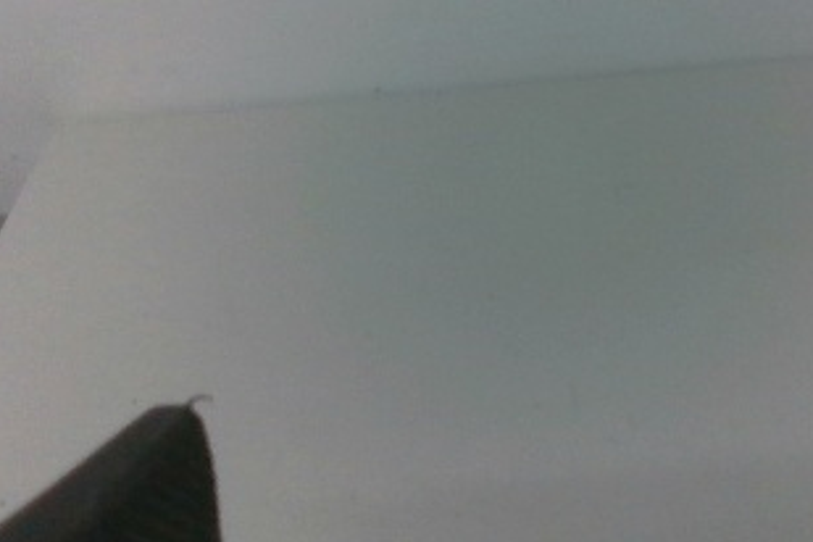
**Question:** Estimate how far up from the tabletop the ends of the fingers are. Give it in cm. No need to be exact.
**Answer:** Approx. 21 cm

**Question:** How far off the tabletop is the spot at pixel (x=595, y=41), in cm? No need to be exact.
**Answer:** Approx. 2 cm

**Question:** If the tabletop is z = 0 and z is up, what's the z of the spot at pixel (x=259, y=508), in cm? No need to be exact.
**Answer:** Approx. 0 cm

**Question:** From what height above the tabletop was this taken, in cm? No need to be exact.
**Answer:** Approx. 29 cm

